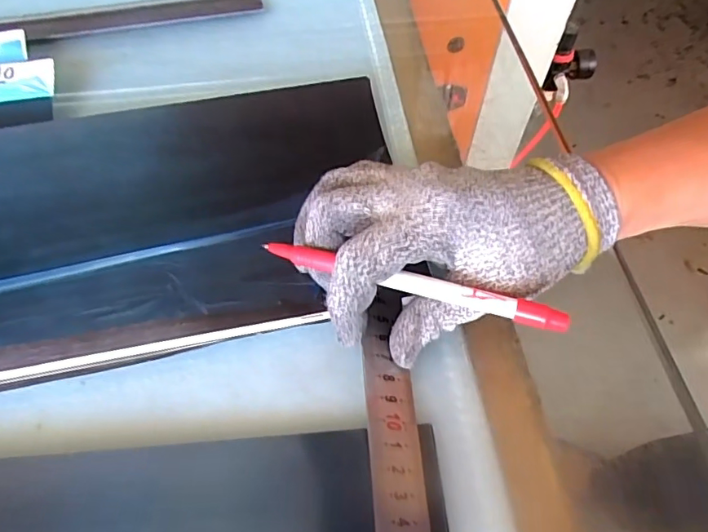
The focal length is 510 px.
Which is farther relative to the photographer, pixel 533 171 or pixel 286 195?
pixel 286 195

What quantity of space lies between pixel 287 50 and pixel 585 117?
1442 mm

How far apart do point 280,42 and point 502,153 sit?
1.627 ft

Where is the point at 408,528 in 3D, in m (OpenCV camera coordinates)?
(0.022, 0.105, 0.204)

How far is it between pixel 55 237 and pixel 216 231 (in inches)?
3.56

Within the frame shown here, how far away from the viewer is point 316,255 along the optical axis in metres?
0.24

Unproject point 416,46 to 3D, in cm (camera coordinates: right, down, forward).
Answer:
(7.4, -26.0, 60.6)

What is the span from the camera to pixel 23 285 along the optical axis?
266mm

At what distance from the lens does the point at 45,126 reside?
30.7 centimetres

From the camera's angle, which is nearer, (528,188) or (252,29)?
(528,188)

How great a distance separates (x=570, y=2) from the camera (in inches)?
24.16

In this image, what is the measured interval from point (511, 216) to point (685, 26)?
2251 mm

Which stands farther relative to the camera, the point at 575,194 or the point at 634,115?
the point at 634,115

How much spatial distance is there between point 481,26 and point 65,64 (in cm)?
44.2

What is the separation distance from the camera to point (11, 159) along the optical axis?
307 mm

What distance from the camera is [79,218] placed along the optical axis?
0.29 metres

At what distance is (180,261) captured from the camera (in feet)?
0.90

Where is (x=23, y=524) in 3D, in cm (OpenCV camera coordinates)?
(-13.7, 10.7, 21.2)

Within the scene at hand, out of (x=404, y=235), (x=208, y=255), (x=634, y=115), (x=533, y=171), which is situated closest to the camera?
(x=404, y=235)

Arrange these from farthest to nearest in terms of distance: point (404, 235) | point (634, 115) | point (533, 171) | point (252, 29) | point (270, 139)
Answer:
point (634, 115)
point (252, 29)
point (270, 139)
point (533, 171)
point (404, 235)

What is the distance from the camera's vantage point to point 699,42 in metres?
1.86

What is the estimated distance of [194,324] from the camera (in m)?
0.26

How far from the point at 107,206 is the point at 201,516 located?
0.594 ft
